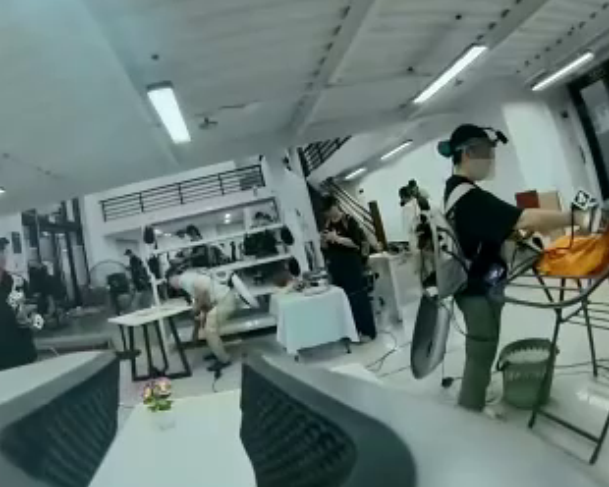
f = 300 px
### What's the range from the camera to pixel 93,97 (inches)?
I'd estimate 77.8in.

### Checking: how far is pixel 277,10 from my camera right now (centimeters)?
Close to 188.0cm.

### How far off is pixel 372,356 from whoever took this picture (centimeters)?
I'd estimate 290.0cm.

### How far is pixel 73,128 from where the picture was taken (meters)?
The camera is 2.315m from pixel 73,128.

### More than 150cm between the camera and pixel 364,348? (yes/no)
yes

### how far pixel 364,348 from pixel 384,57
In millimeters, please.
3103mm or so.

